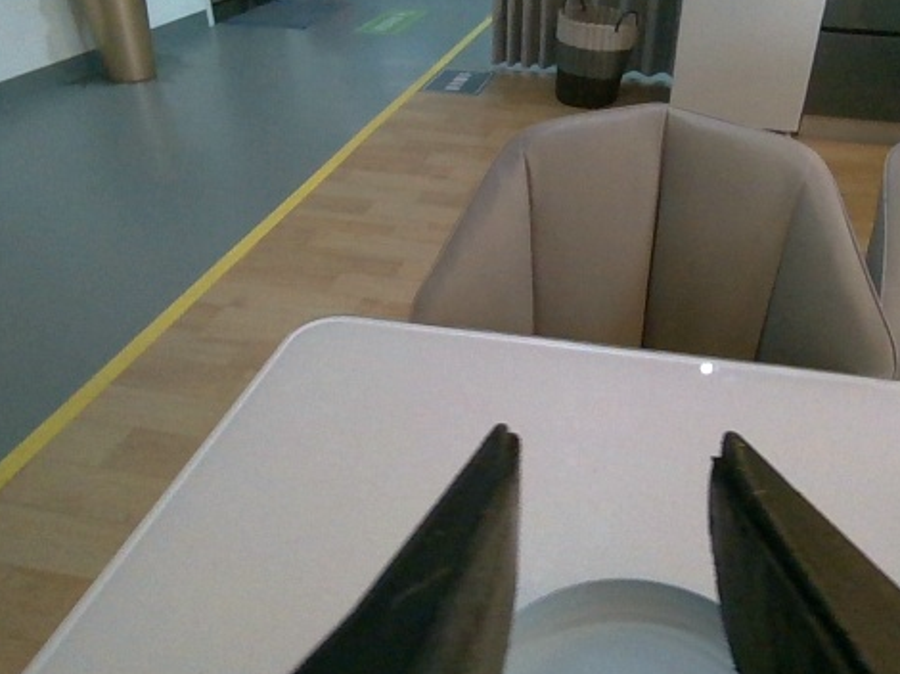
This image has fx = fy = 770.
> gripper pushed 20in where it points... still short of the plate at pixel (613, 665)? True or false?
false
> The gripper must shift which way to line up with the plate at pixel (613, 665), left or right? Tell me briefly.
Right, that's it.
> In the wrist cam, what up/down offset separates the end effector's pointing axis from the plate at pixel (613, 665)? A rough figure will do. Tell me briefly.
Go 13in down.
